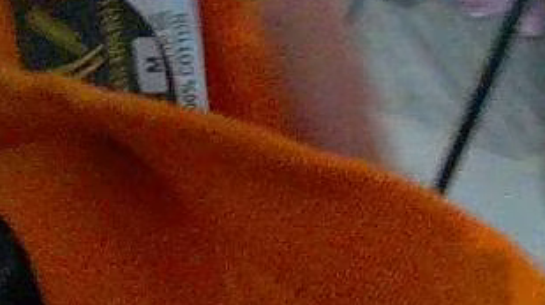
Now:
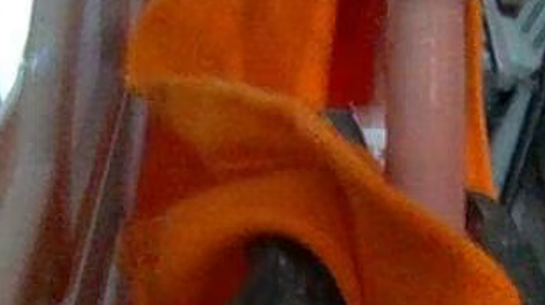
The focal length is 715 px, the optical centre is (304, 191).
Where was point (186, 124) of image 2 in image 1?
moved
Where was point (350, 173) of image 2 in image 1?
moved
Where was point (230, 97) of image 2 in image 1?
moved
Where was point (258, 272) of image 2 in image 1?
on the gripper
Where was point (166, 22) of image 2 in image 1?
moved
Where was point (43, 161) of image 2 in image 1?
moved
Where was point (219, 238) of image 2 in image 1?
moved
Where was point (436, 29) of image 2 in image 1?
moved
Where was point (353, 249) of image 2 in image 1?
moved
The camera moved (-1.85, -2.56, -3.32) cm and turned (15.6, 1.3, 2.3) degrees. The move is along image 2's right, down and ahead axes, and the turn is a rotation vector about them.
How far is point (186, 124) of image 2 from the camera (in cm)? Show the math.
In image 1: it moved, so can't triangulate
Estimated depth ≈ 8.7 cm
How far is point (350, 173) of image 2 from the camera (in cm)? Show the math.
In image 1: it moved, so can't triangulate
Estimated depth ≈ 6.7 cm
